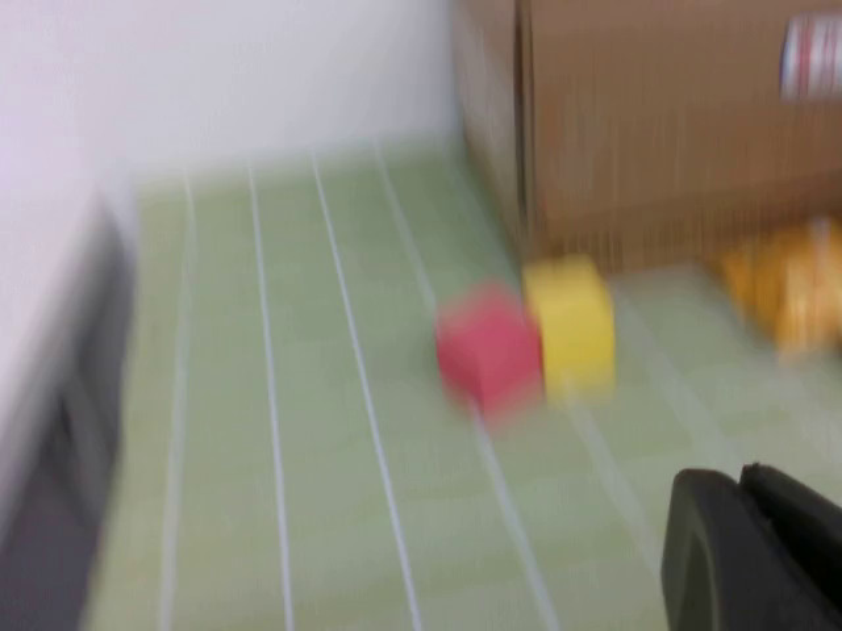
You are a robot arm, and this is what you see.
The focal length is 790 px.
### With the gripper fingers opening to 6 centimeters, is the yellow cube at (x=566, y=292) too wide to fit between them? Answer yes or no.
No.

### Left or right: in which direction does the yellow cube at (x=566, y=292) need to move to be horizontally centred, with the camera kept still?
Left.

